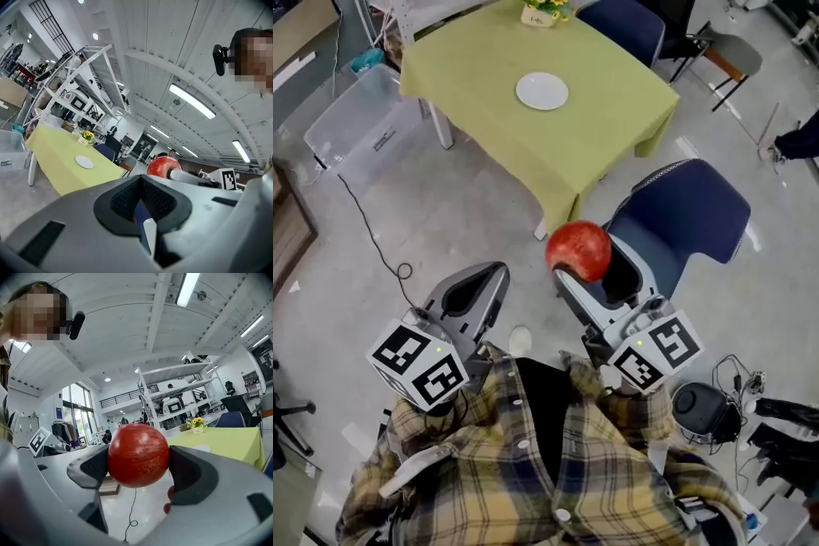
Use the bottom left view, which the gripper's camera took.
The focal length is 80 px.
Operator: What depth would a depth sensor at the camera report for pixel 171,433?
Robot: 1.47 metres.
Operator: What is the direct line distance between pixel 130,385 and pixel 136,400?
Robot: 1.54 metres.
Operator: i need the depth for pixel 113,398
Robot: 7.17 metres.
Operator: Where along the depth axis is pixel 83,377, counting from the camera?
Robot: 1.95 metres.
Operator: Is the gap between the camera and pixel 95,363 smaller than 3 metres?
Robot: Yes.
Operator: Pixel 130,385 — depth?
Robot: 7.36 metres.
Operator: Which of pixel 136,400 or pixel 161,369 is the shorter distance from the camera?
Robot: Pixel 161,369.
